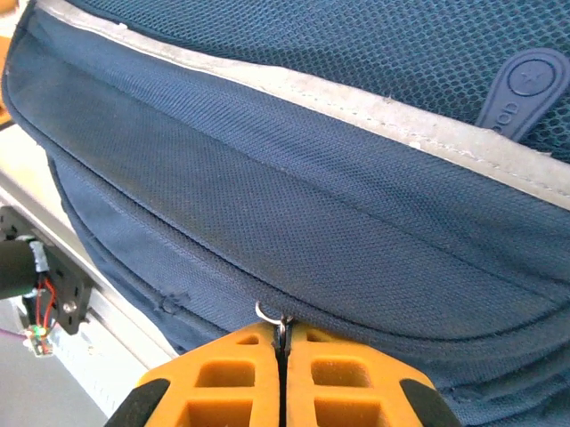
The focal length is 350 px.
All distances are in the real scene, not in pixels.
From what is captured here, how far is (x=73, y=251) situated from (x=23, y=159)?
0.491ft

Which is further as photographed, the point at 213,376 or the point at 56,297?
the point at 56,297

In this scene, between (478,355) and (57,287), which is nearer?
(478,355)

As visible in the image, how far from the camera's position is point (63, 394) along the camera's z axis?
1.301 feet

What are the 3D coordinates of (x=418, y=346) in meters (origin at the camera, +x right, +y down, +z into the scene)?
(0.031, 0.032, 0.082)

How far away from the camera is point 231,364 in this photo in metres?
0.071

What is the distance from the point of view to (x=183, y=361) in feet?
0.226

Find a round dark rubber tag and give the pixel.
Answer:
(525, 82)

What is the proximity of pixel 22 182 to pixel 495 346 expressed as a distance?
1.712ft

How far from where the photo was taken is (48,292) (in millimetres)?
386

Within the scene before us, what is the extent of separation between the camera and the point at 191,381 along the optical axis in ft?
0.205

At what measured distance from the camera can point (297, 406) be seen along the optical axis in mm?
55

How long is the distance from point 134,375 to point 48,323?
15.5 centimetres

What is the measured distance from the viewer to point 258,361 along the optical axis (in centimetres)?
7.0

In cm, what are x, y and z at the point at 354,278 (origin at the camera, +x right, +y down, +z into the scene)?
(1.8, 1.7, 9.0)

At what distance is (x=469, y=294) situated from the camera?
0.083 metres

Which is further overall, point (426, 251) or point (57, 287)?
point (57, 287)

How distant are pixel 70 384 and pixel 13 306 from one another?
149mm
